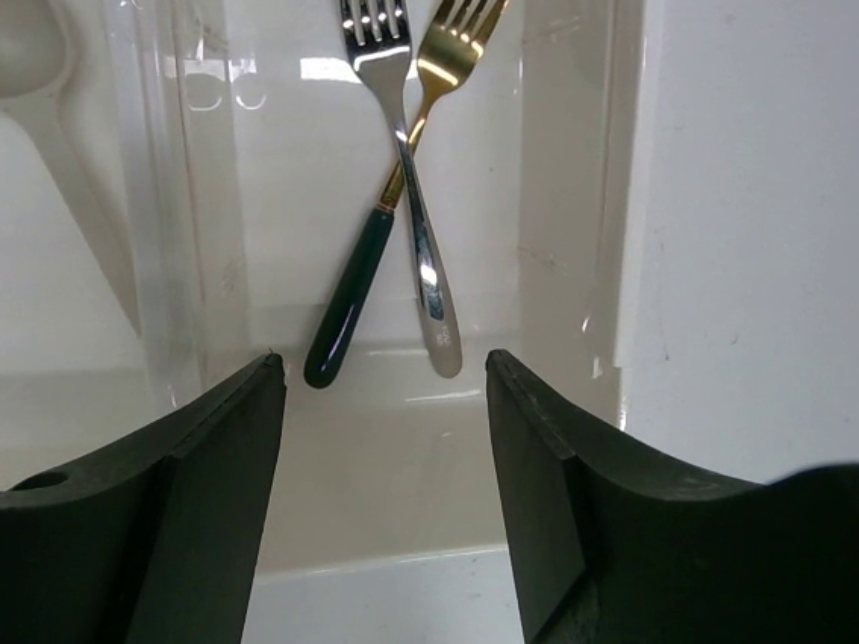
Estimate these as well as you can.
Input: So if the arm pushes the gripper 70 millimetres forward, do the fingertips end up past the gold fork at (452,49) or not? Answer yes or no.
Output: No.
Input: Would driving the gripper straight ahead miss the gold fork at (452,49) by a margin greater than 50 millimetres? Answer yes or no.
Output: No.
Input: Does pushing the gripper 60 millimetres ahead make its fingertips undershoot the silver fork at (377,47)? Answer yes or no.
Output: Yes.
